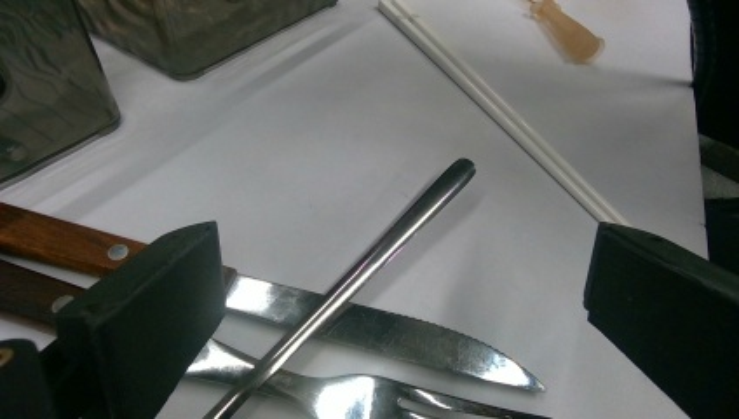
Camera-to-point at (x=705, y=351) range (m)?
0.063
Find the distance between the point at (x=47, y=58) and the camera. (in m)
0.134
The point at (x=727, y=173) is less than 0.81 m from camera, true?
No.
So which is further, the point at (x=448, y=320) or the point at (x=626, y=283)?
point at (x=448, y=320)
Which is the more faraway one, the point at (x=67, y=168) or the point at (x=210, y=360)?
point at (x=67, y=168)
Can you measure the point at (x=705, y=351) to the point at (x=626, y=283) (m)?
0.016
